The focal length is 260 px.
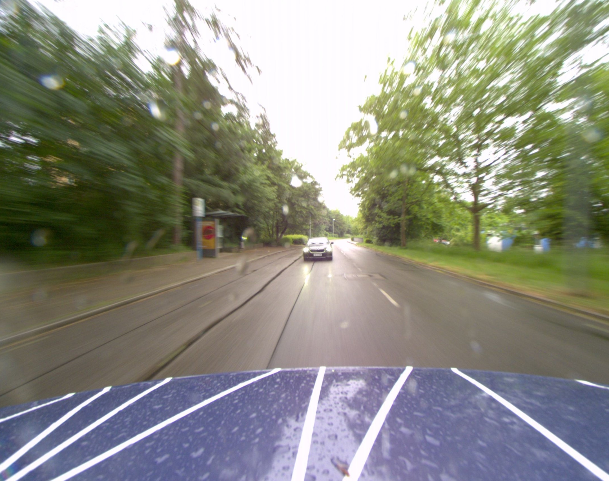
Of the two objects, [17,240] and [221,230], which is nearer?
[17,240]

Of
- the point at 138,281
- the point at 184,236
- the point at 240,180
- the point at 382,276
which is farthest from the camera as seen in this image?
the point at 240,180

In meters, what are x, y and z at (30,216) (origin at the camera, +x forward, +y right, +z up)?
(6.73, -6.58, 0.57)

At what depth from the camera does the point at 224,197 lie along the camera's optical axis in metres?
13.1

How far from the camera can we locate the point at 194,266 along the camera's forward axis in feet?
42.7

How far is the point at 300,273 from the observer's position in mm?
11558

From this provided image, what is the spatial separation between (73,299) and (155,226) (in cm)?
648

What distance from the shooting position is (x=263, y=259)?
1833 centimetres

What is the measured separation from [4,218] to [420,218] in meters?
30.0

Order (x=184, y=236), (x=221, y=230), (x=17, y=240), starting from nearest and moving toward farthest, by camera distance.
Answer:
(x=17, y=240)
(x=184, y=236)
(x=221, y=230)

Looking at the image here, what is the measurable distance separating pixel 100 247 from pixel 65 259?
1.13 meters

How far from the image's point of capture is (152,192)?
37.2ft

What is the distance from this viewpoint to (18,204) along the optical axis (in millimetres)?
6467

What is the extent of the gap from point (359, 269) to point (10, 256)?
440 inches

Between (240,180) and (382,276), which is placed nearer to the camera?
(382,276)

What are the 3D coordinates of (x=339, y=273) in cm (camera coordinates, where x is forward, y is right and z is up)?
(1121, 159, -146)

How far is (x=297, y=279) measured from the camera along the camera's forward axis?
10.2 meters

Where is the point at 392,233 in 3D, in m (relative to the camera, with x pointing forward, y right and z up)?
(31.70, 11.30, 0.96)

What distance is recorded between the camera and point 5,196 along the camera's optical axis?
247 inches

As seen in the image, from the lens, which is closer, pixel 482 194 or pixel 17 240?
pixel 17 240

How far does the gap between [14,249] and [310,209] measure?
85.3ft

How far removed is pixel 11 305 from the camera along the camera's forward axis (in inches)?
239

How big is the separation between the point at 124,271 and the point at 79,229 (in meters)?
2.32
